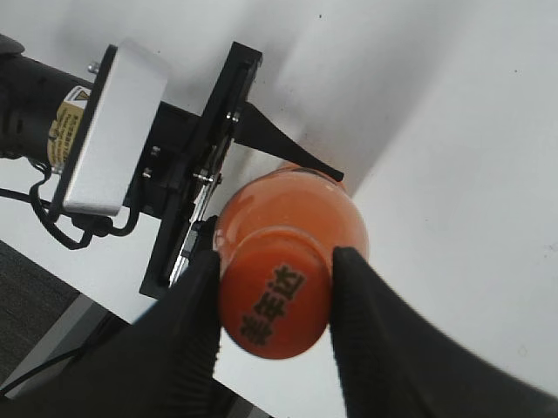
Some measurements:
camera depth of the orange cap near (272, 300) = 4.0 inches.
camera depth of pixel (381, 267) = 13.5 inches.
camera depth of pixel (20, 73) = 9.2 inches.
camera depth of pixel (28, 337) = 52.5 inches.
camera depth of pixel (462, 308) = 13.3 inches.
